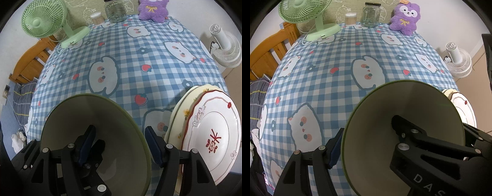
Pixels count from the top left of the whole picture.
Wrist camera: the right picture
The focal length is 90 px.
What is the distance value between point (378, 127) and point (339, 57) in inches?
8.52

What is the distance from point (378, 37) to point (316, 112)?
1.088 ft

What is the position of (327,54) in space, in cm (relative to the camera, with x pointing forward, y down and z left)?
(22.2, -15.2, 13.5)

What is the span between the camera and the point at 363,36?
0.922 ft

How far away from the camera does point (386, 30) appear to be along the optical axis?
334 mm

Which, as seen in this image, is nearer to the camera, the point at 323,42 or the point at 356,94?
the point at 356,94

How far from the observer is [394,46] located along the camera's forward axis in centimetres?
27.4

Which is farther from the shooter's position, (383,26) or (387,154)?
(383,26)

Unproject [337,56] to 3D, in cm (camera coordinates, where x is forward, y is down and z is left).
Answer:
(22.1, -13.7, 9.8)

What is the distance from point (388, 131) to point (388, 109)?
1.23 inches

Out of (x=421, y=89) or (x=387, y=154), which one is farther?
(x=387, y=154)

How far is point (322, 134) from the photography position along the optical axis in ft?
0.47

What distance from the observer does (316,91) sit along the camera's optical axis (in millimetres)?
174

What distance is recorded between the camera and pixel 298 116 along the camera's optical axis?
148 mm

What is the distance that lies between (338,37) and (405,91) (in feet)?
1.10

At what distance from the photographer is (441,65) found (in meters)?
0.28

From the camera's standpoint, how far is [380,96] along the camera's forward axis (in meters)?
0.09
